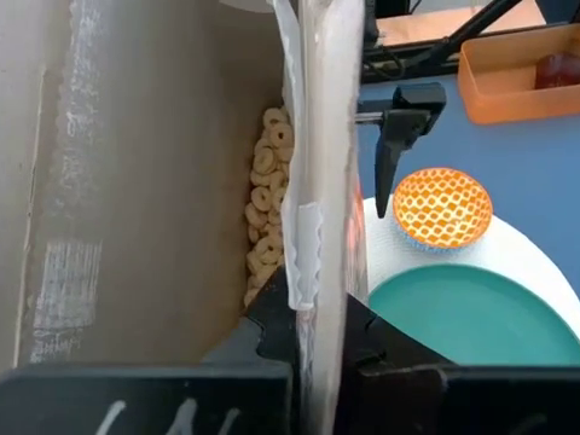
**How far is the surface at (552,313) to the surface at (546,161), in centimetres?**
26.1 centimetres

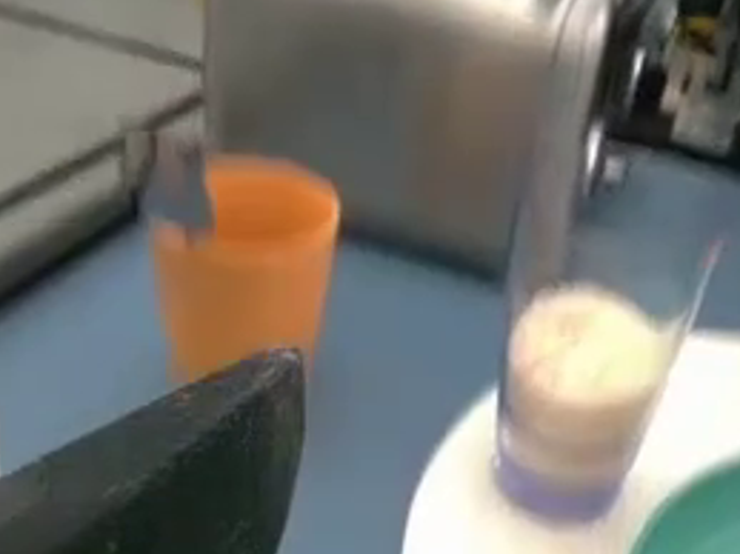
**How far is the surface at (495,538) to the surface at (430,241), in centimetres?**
22.8 centimetres

